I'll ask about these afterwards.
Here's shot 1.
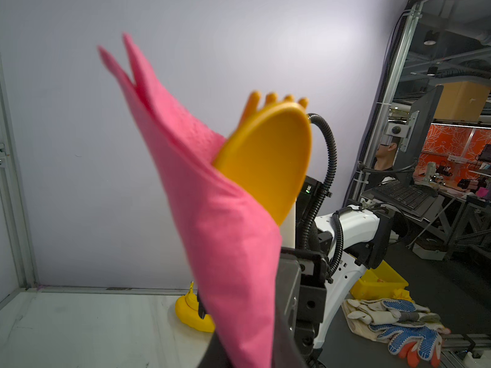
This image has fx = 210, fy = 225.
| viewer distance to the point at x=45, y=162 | 58.0 centimetres. |
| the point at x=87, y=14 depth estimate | 48.8 centimetres. |
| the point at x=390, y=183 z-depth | 73.5 centimetres. |
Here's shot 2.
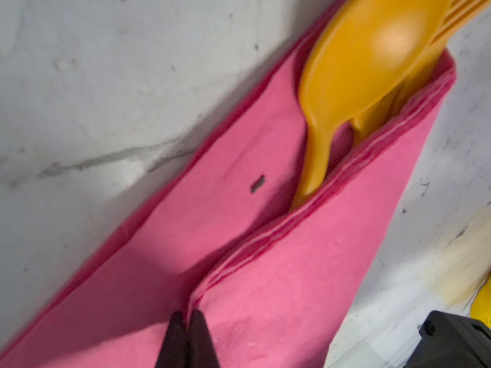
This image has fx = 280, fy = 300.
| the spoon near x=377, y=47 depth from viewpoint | 8.4 centimetres. |
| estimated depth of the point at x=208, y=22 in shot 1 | 51.8 centimetres. |
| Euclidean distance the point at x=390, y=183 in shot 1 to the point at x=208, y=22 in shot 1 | 75.7 centimetres. |
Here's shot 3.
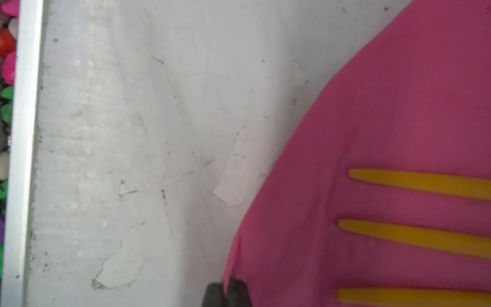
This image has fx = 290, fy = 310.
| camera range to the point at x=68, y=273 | 11.7 centimetres. |
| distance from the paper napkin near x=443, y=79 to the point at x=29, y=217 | 17.8 centimetres. |
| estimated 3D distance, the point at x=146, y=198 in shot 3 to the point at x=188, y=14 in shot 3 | 7.0 centimetres. |
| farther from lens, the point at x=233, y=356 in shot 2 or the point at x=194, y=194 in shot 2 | The point at x=233, y=356 in shot 2. |
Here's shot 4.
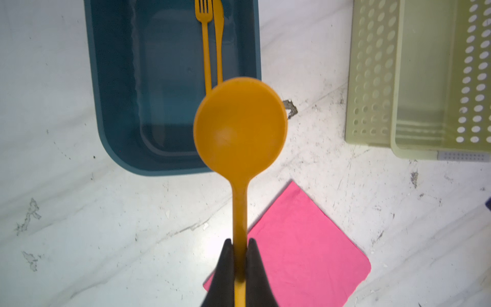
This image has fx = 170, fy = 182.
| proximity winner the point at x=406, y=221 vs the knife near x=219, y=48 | The knife near x=219, y=48. |
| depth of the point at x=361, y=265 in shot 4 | 29.0 centimetres. |
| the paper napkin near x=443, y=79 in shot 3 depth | 12.9 centimetres. |
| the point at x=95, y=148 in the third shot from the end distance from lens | 5.8 centimetres. |
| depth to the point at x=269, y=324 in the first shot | 6.1 centimetres. |
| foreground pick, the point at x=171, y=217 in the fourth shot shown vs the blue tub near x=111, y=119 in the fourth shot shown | The blue tub near x=111, y=119 in the fourth shot shown. |
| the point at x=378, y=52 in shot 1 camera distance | 58.2 centimetres. |
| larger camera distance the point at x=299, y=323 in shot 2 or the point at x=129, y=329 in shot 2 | The point at x=299, y=323 in shot 2. |
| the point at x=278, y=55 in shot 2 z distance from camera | 7.7 centimetres. |
